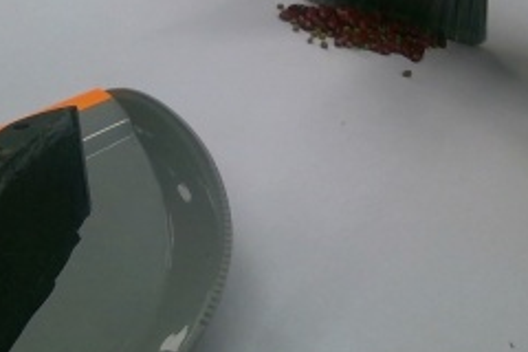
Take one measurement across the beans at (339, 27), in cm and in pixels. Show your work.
Real size ≈ 12.8 cm
Opposite edges: (278, 17), (443, 45)
Size in pixels = √((443 - 278)² + (45 - 17)²) = 167 px
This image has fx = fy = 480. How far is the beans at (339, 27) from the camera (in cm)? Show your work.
Depth = focal length · real size / size in pixels = 480 · 12.8 / 167 = 36.8 cm
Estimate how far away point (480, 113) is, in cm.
30.7
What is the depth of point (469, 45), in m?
0.373
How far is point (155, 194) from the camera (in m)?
0.215
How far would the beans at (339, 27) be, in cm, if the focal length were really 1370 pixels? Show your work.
Depth = focal length · real size / size in pixels = 1370 · 12.8 / 167 = 105.0 cm
